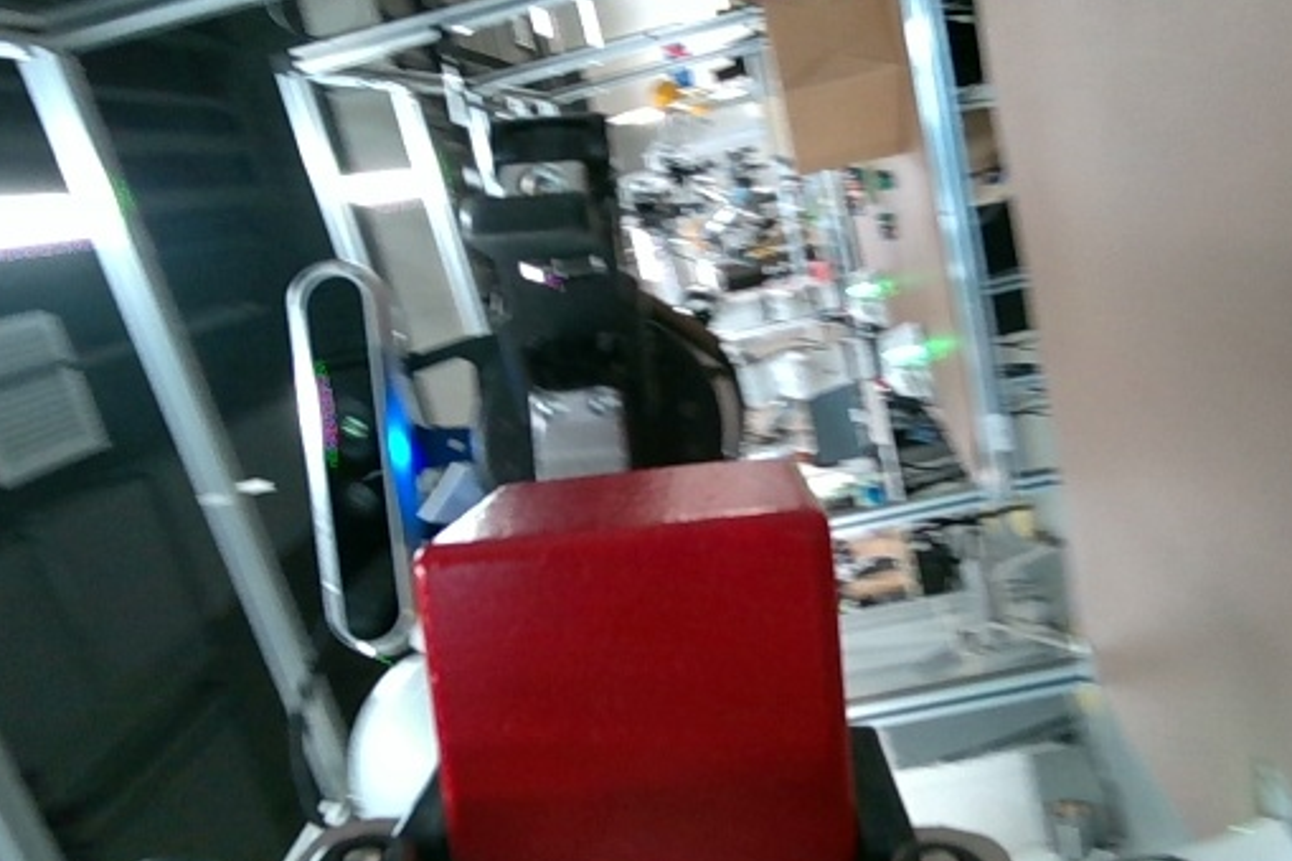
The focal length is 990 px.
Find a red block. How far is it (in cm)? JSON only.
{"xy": [638, 666], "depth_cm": 12.1}
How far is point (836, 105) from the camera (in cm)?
198.0
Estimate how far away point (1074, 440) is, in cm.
121.8
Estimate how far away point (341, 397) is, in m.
0.304
